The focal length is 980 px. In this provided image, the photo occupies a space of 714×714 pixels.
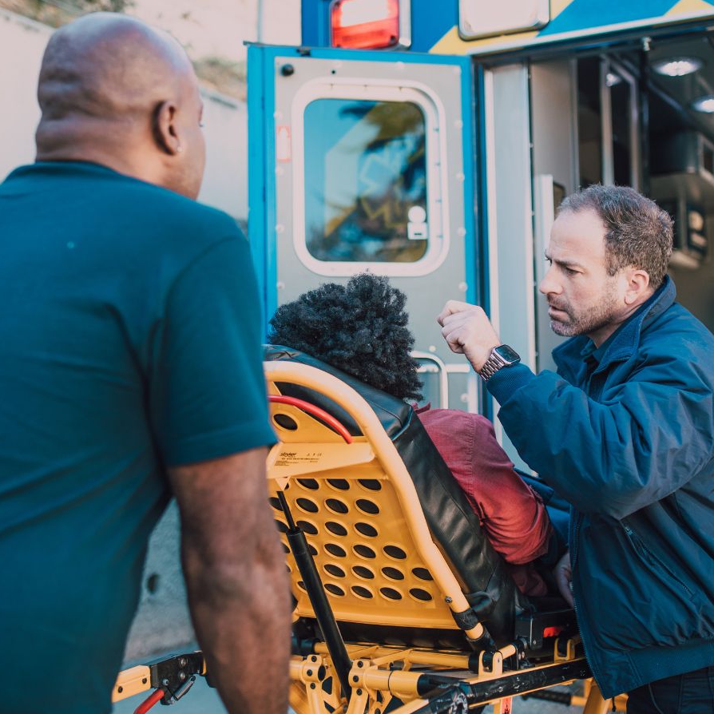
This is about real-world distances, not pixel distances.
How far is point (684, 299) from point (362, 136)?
6467 mm

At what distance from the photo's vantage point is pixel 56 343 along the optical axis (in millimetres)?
1063

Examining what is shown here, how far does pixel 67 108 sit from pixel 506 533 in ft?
4.41

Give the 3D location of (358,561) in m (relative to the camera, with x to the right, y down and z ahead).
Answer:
(0.00, 0.44, 2.15)

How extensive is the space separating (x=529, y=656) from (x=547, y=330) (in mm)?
2027

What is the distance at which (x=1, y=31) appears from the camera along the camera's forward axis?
18.2 ft

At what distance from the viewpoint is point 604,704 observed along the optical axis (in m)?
2.36

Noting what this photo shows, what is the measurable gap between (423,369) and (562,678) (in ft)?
5.16

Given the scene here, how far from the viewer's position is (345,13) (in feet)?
12.8

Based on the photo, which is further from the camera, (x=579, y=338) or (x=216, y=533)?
(x=579, y=338)

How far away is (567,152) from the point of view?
4165 mm

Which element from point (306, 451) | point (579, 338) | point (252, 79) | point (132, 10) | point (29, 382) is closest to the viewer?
point (29, 382)

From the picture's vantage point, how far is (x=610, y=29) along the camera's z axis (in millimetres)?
3426

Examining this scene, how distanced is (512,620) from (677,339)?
2.28 feet

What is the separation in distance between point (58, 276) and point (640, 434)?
1.21 m

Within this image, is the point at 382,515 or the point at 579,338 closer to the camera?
the point at 382,515

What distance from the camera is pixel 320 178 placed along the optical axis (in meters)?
3.75

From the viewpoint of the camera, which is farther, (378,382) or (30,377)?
(378,382)

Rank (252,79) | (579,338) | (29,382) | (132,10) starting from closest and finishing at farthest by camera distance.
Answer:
(29,382) → (579,338) → (252,79) → (132,10)

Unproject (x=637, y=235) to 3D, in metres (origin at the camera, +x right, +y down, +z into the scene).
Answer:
(0.64, -0.28, 2.23)

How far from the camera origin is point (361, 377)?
1.99 meters

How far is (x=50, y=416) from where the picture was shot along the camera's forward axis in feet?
3.47

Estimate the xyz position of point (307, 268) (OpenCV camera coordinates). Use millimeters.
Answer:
(-184, -332, 3689)
